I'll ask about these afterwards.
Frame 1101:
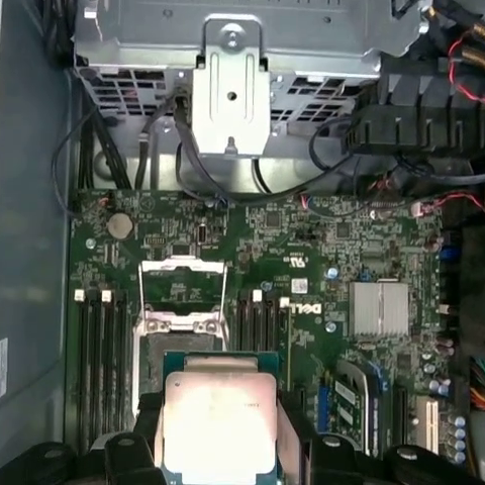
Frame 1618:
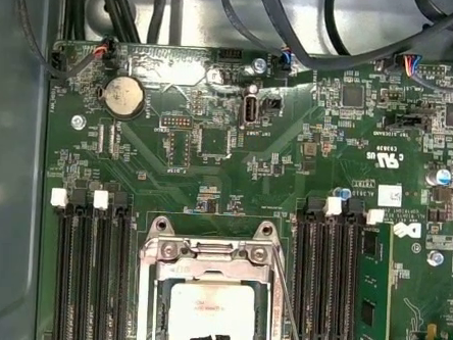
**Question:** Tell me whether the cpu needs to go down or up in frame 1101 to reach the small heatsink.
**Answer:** up

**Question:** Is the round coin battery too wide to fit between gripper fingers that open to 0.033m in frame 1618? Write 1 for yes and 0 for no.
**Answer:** 0

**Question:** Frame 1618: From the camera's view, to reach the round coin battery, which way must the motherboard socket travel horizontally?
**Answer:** left

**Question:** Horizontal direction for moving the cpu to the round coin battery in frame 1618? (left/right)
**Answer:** left

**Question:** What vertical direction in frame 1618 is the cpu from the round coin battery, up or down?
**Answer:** down

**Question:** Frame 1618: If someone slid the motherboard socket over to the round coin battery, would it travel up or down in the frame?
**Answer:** up

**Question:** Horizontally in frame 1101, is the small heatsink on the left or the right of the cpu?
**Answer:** right

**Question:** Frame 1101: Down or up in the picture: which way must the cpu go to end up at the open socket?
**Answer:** up

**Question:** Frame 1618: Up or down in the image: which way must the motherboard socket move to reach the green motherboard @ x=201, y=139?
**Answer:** up

